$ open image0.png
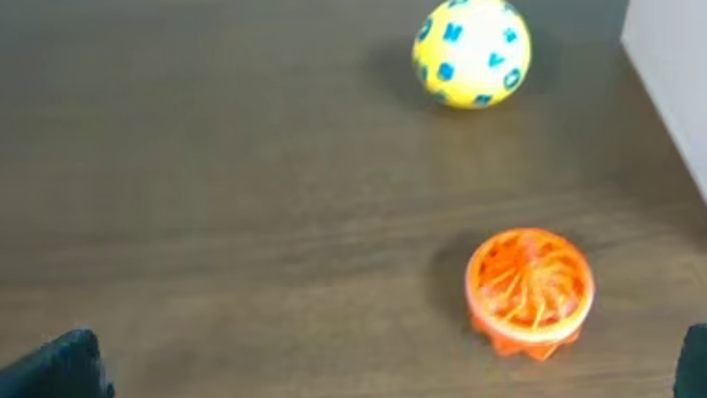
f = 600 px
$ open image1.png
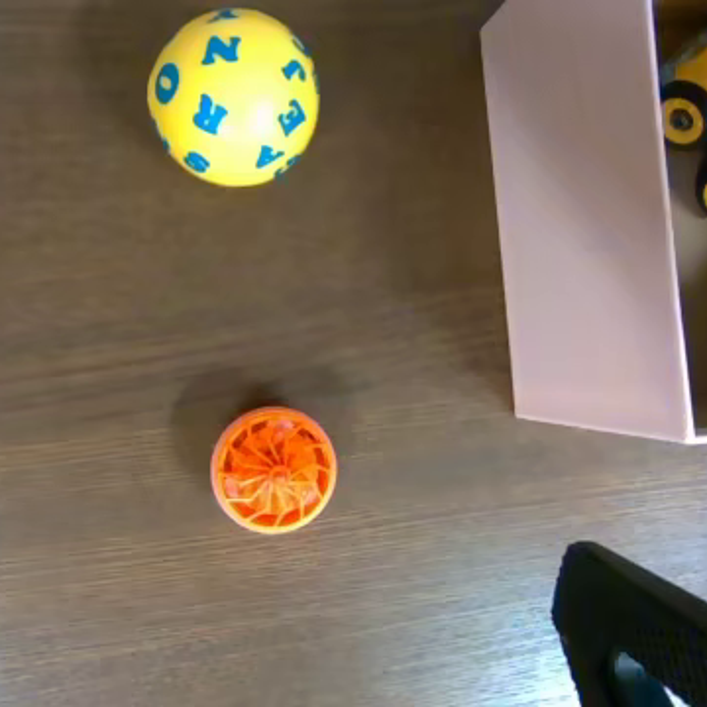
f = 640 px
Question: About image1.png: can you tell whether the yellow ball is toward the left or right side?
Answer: left

